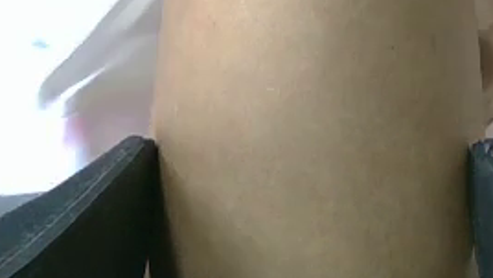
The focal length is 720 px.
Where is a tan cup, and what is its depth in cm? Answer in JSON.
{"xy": [313, 94], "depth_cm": 11.9}
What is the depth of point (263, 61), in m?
0.121
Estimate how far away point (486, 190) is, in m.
0.119
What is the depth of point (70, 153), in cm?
61.1
